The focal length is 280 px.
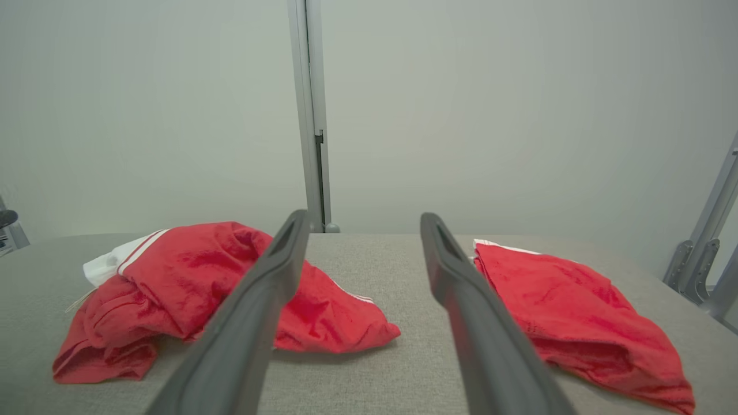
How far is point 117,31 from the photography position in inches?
24.87

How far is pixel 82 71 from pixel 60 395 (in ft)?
2.649

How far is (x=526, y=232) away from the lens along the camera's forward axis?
2.473 ft

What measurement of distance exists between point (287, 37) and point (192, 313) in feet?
1.975

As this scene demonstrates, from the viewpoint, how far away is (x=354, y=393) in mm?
224

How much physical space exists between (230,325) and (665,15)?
915 millimetres

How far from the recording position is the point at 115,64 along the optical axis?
2.164 ft

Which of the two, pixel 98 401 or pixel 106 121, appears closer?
pixel 98 401

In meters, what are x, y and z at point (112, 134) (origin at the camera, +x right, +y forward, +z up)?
(-0.676, 0.728, 0.185)

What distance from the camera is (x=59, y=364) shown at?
23.1 cm

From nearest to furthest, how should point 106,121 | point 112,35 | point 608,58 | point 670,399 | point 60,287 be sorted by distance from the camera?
point 670,399
point 60,287
point 608,58
point 112,35
point 106,121

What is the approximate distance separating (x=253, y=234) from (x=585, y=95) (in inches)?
29.25

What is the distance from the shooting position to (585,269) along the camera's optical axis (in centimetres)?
31.1

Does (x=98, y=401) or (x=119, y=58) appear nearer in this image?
(x=98, y=401)

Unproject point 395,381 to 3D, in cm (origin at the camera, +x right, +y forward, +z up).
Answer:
(2.4, 23.3, -14.8)

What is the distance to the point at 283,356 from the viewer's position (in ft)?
0.834

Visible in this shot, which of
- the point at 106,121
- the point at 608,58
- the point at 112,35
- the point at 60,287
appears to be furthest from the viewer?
the point at 106,121

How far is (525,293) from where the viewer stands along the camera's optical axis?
264mm

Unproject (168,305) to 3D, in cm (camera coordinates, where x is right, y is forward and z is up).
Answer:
(-16.8, 23.5, -8.6)

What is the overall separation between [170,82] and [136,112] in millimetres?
132

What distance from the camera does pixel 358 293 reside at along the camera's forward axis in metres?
0.333

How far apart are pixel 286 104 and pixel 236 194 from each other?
28.7cm

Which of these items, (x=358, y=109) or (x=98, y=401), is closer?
(x=98, y=401)
